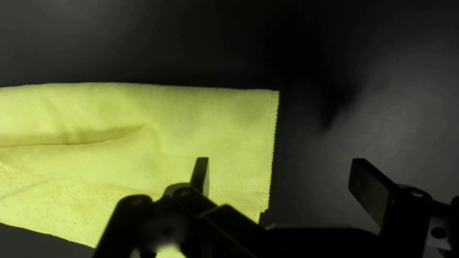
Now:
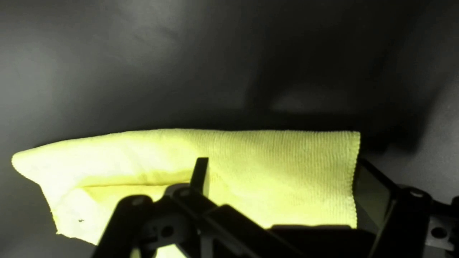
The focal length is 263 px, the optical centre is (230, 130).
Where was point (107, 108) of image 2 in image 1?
[24, 57]
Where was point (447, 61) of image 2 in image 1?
[343, 42]
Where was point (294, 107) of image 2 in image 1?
[227, 71]
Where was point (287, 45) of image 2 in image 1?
[226, 12]
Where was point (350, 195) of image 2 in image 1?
[267, 150]
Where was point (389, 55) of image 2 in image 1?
[305, 32]
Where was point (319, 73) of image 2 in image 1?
[251, 42]
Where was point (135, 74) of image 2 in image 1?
[65, 21]
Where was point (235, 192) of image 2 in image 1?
[166, 151]
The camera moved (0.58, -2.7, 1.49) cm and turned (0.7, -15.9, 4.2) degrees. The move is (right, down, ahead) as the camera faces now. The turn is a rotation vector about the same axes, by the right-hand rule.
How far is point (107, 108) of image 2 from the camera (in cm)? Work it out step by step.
Same point in image 1: (24, 57)
Lens distortion: small
With the camera's turn undone = (24, 57) rotated by (-0.7, 15.9, -4.2) degrees = (119, 82)
Shift in y = 82 - 108 = -26 px
Pixels from centre = 82 - 130 = -48 px
Depth = (focal length · move down - pixels from centre · move ahead) / shift = (263 · (-2.7) - (-48) · 1.49) / (-26) = (-710.1 - (-71.52)) / (-26) = -638.58 / (-26) = 24.6 cm
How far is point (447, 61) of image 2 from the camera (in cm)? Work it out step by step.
Same point in image 1: (343, 42)
Lens distortion: small
With the camera's turn undone = (343, 42) rotated by (-0.7, 15.9, -4.2) degrees = (435, 18)
Shift in y = 18 - 61 = -43 px
Pixels from centre = 18 - 130 = -112 px
Depth = (focal length · move down - pixels from centre · move ahead) / shift = (263 · (-2.7) - (-112) · 1.49) / (-43) = (-710.1 - (-166.88)) / (-43) = -543.22 / (-43) = 12.6 cm
